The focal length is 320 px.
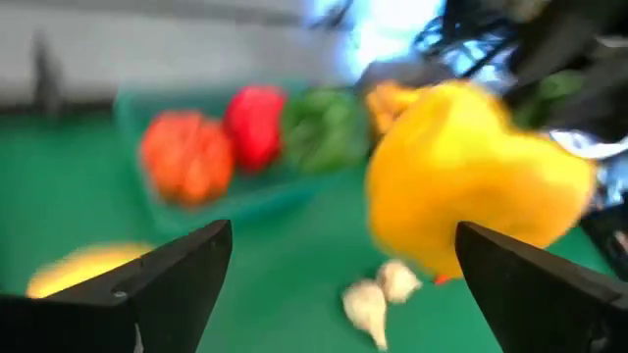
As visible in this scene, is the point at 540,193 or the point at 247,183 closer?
the point at 540,193

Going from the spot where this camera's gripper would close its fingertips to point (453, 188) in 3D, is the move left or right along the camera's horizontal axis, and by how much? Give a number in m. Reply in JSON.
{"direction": "right", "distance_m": 0.042}

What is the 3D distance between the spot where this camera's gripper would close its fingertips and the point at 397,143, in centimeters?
5.1

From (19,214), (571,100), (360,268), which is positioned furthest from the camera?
(360,268)

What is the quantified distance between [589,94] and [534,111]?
0.69 inches

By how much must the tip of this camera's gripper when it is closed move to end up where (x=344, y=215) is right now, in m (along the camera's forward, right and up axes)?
(0.258, 0.022, -0.022)

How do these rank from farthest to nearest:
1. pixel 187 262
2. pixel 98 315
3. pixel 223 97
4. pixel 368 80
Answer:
pixel 368 80, pixel 223 97, pixel 187 262, pixel 98 315

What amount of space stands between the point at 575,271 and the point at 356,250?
0.287 m

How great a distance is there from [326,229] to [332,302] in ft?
0.247

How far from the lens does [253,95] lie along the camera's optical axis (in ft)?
0.967

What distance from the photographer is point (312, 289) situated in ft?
1.013

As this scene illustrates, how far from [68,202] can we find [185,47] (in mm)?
220

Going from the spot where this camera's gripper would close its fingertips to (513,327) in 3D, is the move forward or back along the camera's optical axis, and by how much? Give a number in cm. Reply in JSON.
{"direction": "back", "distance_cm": 2.8}

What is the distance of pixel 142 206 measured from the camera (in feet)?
0.905

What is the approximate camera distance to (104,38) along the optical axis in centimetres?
33.1

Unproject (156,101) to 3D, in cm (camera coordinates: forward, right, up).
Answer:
(28.0, -14.2, 6.9)

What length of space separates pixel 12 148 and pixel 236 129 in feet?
0.580

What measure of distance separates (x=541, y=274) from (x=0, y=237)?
317mm

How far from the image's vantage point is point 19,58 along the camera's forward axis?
0.915 feet

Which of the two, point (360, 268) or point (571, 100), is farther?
point (360, 268)

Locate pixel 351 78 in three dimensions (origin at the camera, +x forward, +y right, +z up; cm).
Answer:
(49.0, 5.4, 15.6)

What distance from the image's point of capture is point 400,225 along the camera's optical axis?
0.456 ft

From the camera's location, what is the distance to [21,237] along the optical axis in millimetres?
230

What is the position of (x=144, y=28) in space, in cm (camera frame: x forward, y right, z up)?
(36.3, -19.8, 17.4)

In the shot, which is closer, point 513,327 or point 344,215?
point 513,327

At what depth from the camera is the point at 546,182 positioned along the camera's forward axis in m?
0.115

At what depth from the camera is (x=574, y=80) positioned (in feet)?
0.363
